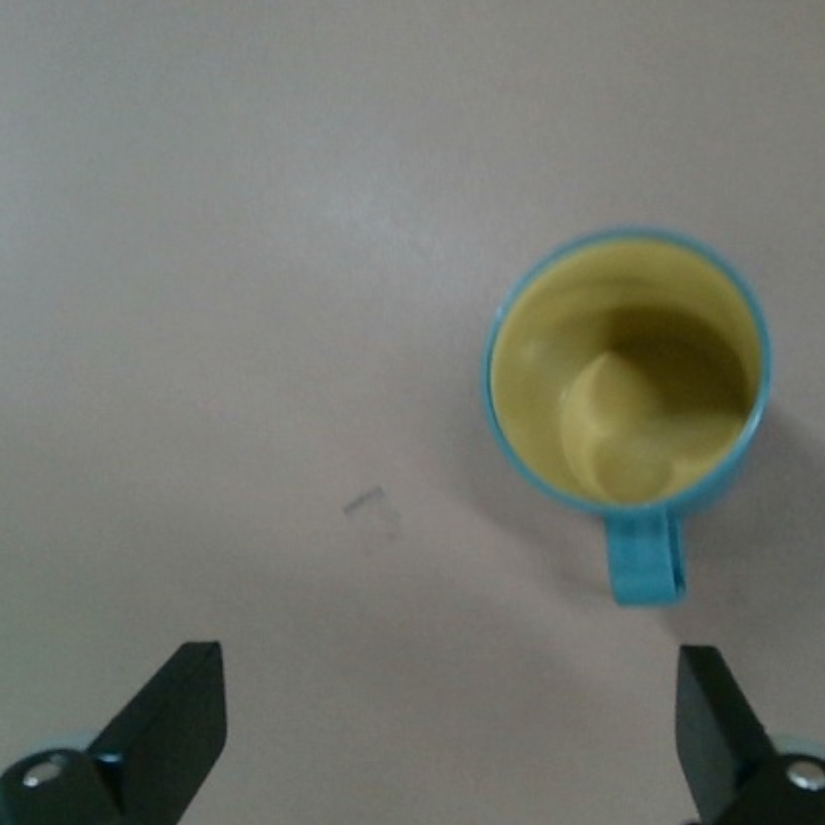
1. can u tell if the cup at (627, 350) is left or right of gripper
right
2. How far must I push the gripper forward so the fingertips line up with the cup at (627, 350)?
15.4 cm
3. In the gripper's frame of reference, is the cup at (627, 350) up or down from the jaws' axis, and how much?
up by 6.8 cm
